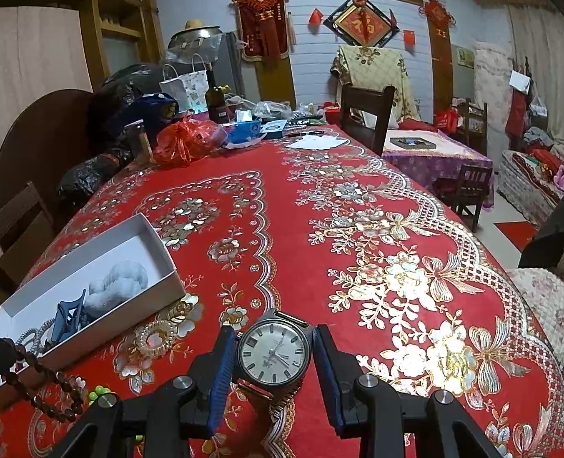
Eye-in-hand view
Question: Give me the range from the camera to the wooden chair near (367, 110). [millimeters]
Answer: 801 millimeters

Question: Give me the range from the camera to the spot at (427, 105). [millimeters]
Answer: 2610 millimeters

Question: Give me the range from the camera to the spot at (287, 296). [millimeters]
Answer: 242 millimeters

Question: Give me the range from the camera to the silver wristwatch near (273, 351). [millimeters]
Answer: 102 millimeters

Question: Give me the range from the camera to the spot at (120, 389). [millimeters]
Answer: 160 millimeters

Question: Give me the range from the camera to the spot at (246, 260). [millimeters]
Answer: 296 millimeters

